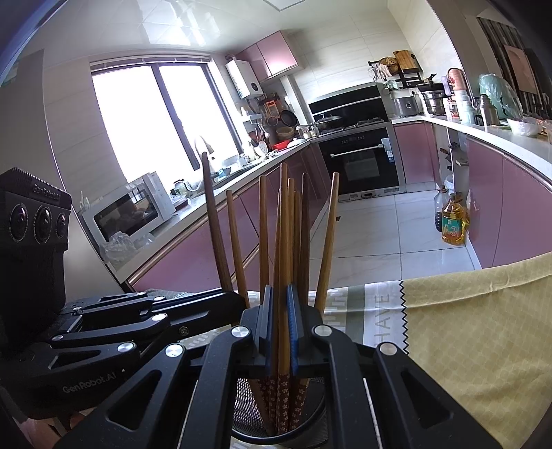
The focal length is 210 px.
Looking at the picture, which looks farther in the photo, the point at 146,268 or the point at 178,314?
the point at 146,268

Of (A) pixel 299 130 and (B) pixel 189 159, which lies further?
(A) pixel 299 130

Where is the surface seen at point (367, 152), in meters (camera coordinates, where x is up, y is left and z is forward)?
(0.897, -0.937, 1.917)

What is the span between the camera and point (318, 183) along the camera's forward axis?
7.305 ft

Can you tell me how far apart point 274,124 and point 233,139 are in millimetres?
616

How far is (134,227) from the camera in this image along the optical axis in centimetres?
77.5

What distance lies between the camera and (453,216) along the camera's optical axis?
1.025 metres

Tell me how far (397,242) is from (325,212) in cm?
103.6

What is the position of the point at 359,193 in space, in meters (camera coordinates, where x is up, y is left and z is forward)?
(0.511, -0.925, 2.227)

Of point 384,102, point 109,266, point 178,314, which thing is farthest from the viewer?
point 384,102

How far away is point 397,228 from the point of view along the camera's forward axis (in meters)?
1.552

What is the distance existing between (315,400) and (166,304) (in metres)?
0.177

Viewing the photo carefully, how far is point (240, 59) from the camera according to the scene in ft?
6.532

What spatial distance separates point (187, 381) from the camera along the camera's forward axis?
6.2cm

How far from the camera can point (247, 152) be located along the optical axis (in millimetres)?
2222

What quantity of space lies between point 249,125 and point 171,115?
3.042ft

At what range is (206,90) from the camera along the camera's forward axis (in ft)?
6.035
